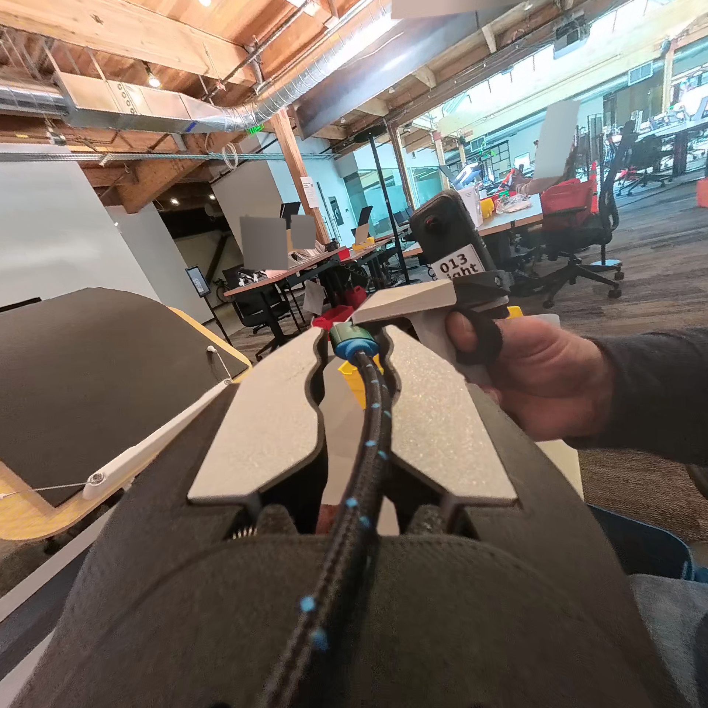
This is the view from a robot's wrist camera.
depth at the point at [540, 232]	2.20 m
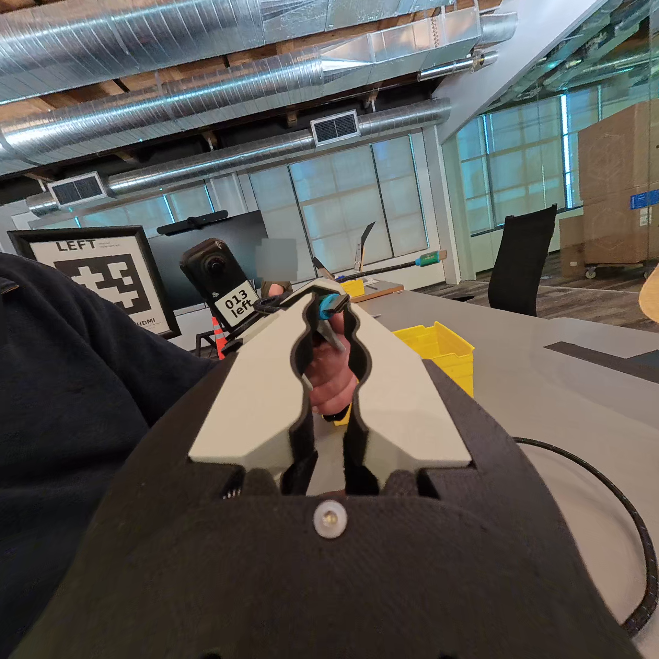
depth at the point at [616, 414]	0.39 m
